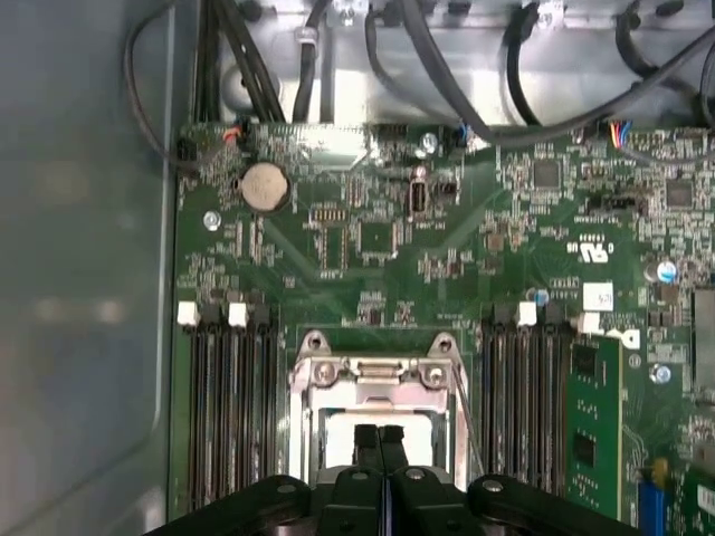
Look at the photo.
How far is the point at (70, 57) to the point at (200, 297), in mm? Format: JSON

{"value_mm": 100}

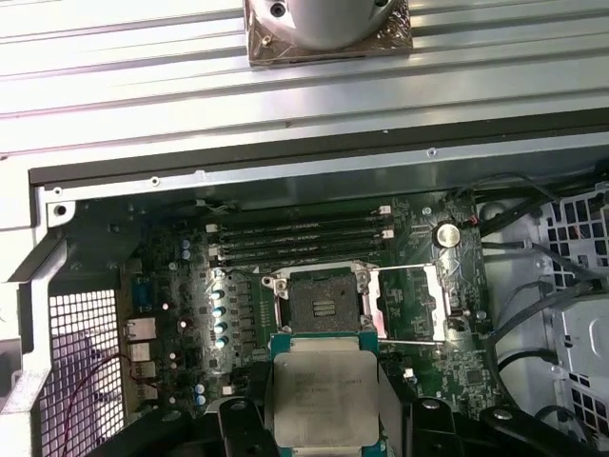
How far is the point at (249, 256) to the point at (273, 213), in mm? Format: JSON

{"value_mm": 43}

